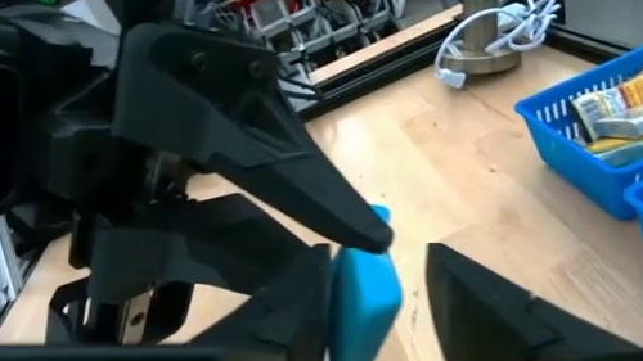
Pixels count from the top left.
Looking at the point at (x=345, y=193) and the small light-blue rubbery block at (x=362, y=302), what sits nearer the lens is the small light-blue rubbery block at (x=362, y=302).
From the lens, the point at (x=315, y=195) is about 4 inches away.
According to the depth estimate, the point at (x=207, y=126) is 4 inches from the camera.
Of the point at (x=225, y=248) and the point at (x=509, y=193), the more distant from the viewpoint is the point at (x=509, y=193).
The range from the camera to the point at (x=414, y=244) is 13 inches.
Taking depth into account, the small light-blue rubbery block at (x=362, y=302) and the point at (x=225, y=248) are 2 inches apart.
